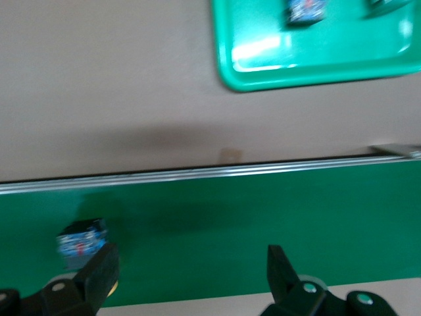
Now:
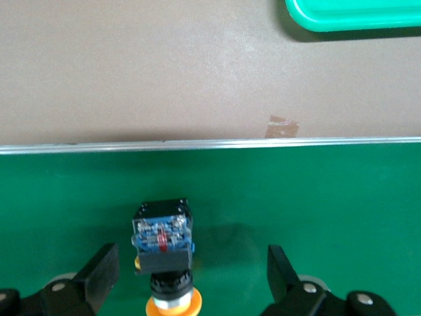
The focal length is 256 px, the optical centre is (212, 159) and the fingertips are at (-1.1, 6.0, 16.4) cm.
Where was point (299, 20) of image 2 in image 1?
[230, 84]
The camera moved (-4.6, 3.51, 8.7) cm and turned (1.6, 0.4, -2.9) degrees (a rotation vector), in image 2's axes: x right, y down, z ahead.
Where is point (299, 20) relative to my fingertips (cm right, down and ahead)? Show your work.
Match in image 1: (230, 84)
Lens distortion: small
Without the rotation = (230, 84) rotated by (-1.6, -0.4, 2.9) degrees = (232, 93)
Disparity in y = 93 − 20 = 73 px
Pixels from centre = 93 − 159 = -66 px
Depth = (focal length × move down − pixels from centre × move ahead) ÷ disparity = (256 × 3.51 − (-66) × 8.7) ÷ 73 = (898.56 − (-574.2)) ÷ 73 = 1472.76 ÷ 73 = 20.2 cm
Right of the camera ≈ 7.0 cm
Down from the camera ≈ -11.1 cm
Offset = (right, down, depth) − fingertips = (7.0, -11.1, 20.2) − (-1.1, 6.0, 16.4) = (8.1, -17.1, 3.8) cm
Is that point where the fingertips would close? no
